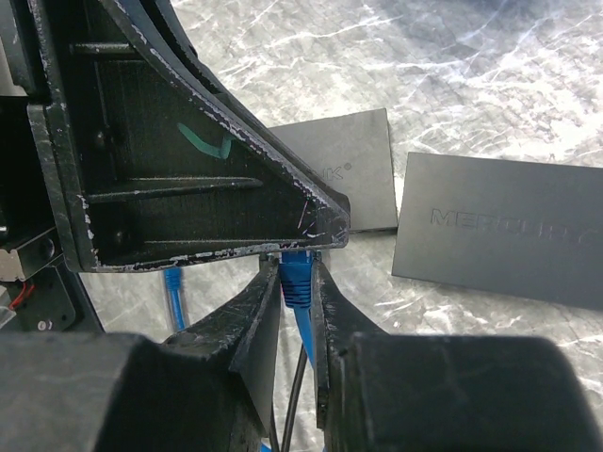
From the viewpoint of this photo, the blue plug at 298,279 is 14.5 centimetres away.
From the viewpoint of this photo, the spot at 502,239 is 26.9 centimetres away.
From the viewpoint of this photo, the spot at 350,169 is 30.5 centimetres away.
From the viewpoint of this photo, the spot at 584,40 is 29.3 centimetres away.
